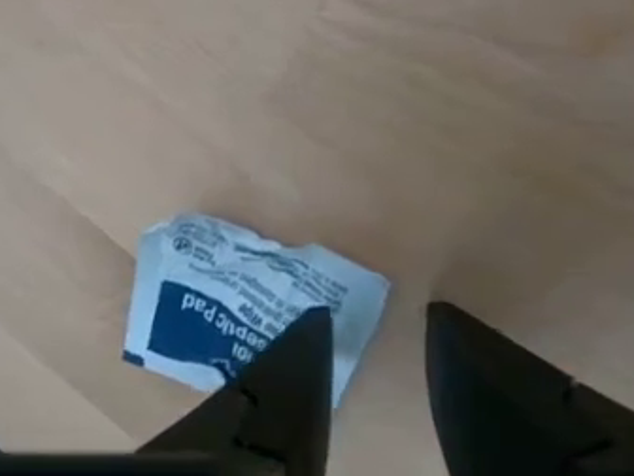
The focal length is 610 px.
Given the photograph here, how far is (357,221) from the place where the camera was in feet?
0.285

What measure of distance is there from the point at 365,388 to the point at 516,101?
0.052 metres

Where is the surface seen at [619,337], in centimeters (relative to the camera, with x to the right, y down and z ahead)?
(3.9, 1.3, 7.9)

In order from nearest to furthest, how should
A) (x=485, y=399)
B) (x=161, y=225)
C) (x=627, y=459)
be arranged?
(x=627, y=459), (x=485, y=399), (x=161, y=225)

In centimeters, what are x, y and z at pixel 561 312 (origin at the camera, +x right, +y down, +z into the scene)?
(3.3, 1.0, 8.2)

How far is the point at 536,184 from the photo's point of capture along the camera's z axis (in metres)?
0.076

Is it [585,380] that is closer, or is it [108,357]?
[585,380]

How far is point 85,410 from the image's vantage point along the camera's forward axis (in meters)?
0.122

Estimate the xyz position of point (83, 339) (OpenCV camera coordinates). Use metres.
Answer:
(-0.043, 0.019, 0.113)

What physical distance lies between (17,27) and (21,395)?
0.247 feet

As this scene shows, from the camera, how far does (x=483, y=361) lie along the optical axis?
81mm

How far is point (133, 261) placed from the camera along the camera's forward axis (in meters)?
0.102

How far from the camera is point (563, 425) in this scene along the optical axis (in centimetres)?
6.3

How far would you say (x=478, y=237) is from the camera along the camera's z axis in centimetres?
8.2

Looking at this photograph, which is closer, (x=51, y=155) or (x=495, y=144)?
(x=495, y=144)

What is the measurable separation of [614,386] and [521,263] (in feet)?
0.069

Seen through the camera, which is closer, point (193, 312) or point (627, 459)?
point (627, 459)

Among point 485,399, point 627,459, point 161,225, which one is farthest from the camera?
point 161,225

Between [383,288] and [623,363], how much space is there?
34 millimetres

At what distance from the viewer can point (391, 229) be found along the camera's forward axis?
0.281 feet

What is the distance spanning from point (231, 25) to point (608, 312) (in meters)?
0.062

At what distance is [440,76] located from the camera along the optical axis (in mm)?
74
